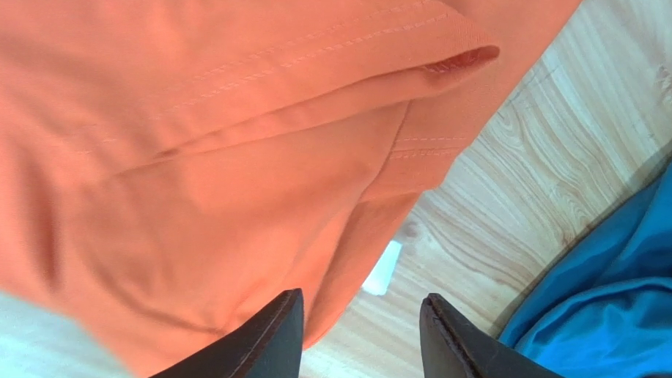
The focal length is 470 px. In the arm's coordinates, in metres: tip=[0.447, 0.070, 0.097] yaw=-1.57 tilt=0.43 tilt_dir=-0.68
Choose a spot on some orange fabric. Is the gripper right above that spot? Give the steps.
Orange fabric: at (177, 143)
Going straight down, the gripper lands at: (322, 217)
Offset right in the image ≈ -0.053 m
Offset up in the image ≈ 0.030 m
Image right, in the arm's axes = (cos(yaw), sin(yaw)) = (cos(-1.57), sin(-1.57)) = (0.001, -1.000)
Image up, in the arm's axes = (-sin(yaw), cos(yaw)) = (1.000, 0.001)
Move = offset right × image right + offset up × image up = -0.053 × (0.001, -1.000) + 0.030 × (1.000, 0.001) = (0.030, 0.053) m
Target = tip + move = (0.447, 0.070) + (0.030, 0.053) = (0.477, 0.123) m
Length of the move = √(0.030² + 0.053²) = 0.061 m
Lined up (within 0.02 m)? 0.061 ≥ 0.02, so no
